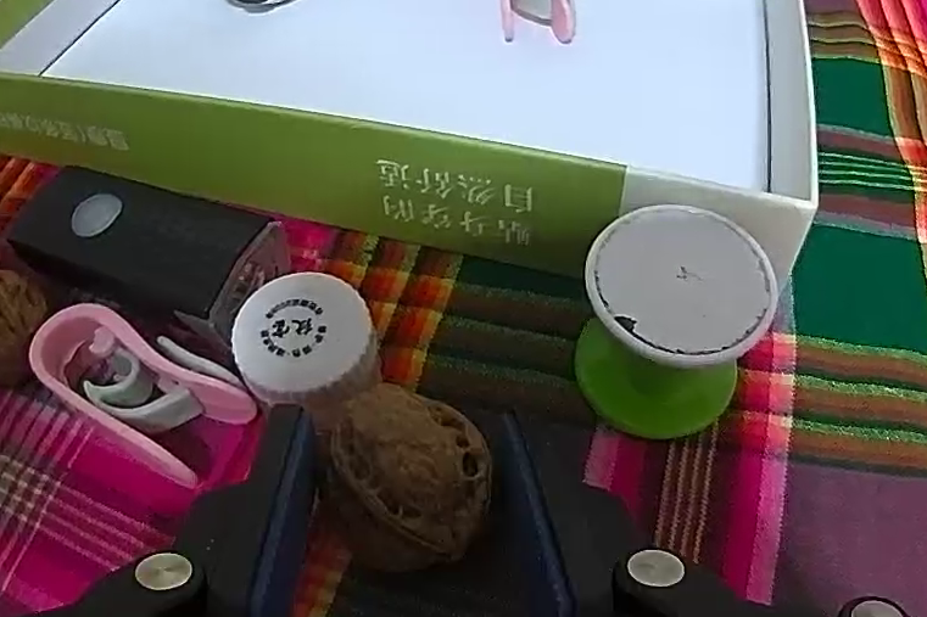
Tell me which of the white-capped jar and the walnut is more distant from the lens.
Depth comparison of the white-capped jar and the walnut: the farther is the white-capped jar.
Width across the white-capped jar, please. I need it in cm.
Side to side, the width of the white-capped jar is about 2.7 cm.
